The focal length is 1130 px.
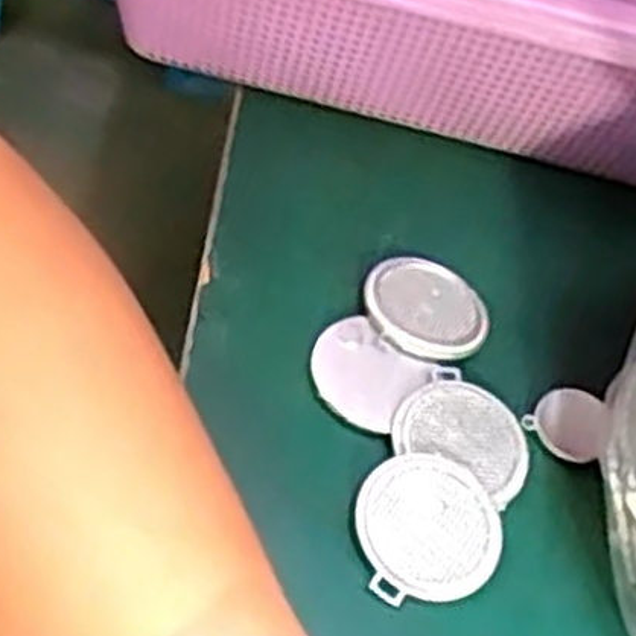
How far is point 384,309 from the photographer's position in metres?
0.359

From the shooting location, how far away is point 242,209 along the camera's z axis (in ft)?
1.255

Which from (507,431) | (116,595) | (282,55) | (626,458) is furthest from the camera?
(282,55)

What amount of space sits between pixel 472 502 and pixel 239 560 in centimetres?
9.5

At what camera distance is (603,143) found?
401 mm

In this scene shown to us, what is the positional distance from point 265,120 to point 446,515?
0.163m

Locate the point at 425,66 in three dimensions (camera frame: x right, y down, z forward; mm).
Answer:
(34, -81, 367)

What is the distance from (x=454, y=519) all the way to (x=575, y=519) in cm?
3.7

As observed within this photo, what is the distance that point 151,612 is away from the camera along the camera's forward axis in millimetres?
240

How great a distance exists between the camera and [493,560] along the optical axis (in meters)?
0.322

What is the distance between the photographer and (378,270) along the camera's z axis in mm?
370

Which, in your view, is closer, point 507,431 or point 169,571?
point 169,571

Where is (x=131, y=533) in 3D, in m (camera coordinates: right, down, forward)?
(-0.041, 0.047, 0.247)

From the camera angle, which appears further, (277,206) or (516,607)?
(277,206)

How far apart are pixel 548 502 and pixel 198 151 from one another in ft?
3.585

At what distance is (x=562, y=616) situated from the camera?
32.0 cm

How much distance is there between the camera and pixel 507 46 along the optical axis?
1.137 ft

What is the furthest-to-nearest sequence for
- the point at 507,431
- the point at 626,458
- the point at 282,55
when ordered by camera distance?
the point at 282,55 → the point at 507,431 → the point at 626,458

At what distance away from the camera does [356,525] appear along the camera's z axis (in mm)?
318

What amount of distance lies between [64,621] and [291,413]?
113 mm

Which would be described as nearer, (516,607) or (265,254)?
(516,607)

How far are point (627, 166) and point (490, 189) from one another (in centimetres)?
4.8

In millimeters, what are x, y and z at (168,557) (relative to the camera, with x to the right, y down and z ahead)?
(-33, 52, 246)
